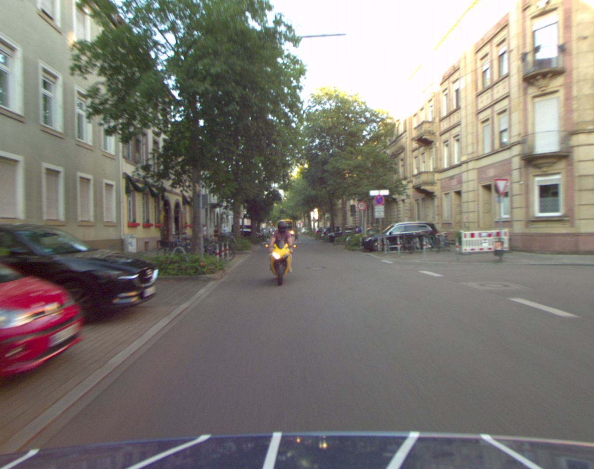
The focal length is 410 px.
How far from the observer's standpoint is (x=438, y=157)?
29.0 m

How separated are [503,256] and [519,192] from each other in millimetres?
3165

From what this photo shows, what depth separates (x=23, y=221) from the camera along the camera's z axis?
13.0 metres

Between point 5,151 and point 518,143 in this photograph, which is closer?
point 5,151

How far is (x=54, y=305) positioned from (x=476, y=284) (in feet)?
32.5

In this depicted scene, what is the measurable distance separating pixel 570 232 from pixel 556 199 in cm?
495

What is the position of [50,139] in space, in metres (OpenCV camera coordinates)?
(-9.25, -3.55, 14.65)

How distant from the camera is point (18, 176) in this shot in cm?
1284

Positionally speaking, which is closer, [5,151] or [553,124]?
[5,151]

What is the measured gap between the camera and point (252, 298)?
951 cm

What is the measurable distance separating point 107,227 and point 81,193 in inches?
97.9

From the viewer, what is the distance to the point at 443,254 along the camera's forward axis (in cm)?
2061

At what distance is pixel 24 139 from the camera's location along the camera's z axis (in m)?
13.1

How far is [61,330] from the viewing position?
4381 mm

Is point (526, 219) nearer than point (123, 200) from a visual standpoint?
Yes

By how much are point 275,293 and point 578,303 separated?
6323mm

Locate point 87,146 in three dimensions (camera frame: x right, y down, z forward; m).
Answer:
(-9.35, -3.92, 17.46)

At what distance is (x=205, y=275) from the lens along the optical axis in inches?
468

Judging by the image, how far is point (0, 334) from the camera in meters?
3.74

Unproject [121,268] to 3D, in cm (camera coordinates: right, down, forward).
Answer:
(-308, 59, 690)

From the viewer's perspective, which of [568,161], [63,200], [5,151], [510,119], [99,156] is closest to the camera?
[5,151]

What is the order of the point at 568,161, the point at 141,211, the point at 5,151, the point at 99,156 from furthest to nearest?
the point at 141,211 > the point at 99,156 > the point at 568,161 > the point at 5,151

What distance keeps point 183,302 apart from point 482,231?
1923 centimetres
